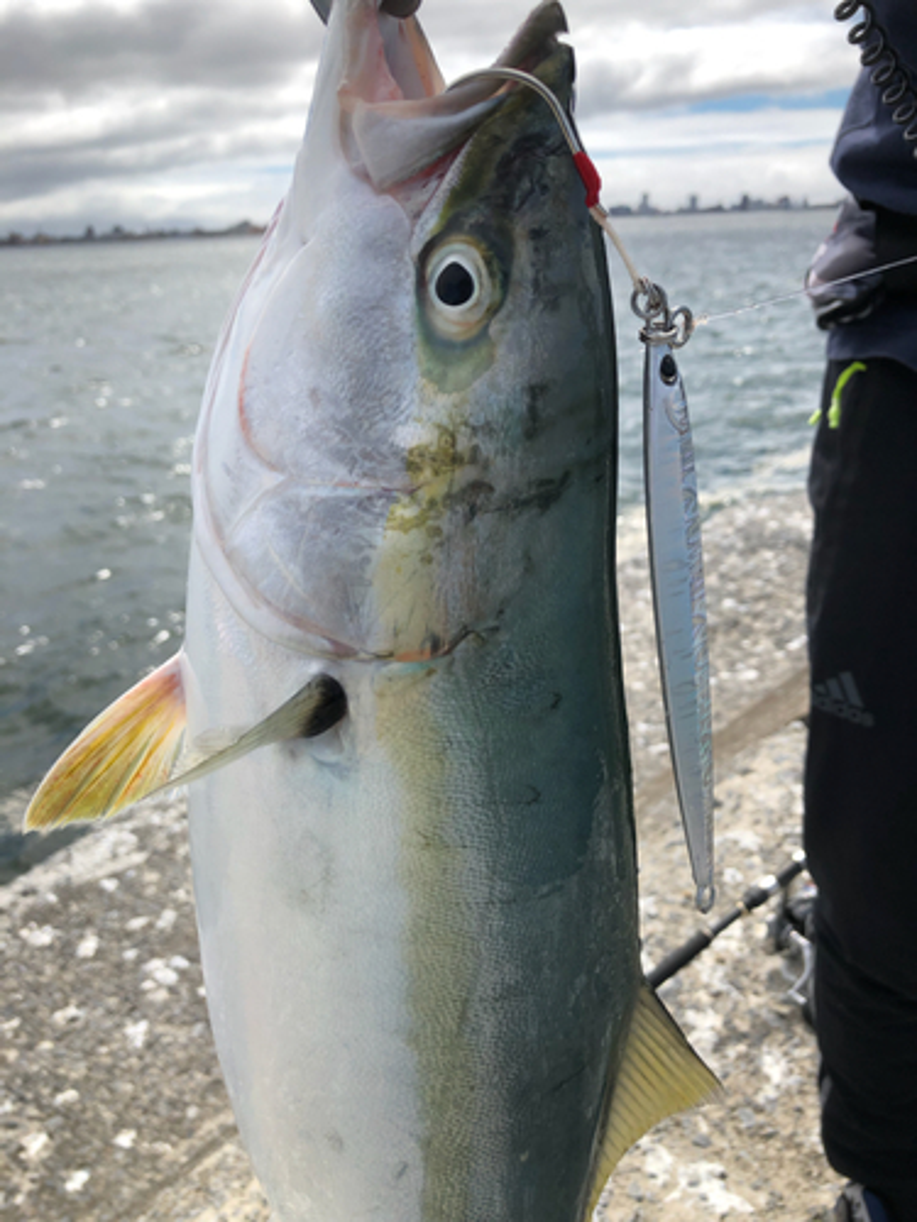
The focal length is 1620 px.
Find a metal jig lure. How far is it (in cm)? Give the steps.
Position in the image: (663, 521)
Edges: (539, 81), (707, 910)
Span in the image = √((707 - 539)² + (910 - 81)²) = 846 px
True span ≈ 20.0 cm
Depth = focal length · true span / span in the image = 1620 · 20.0 / 846 = 38.3 cm
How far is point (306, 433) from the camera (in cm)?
37.8
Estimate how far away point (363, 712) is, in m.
0.381
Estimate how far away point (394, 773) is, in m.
0.383
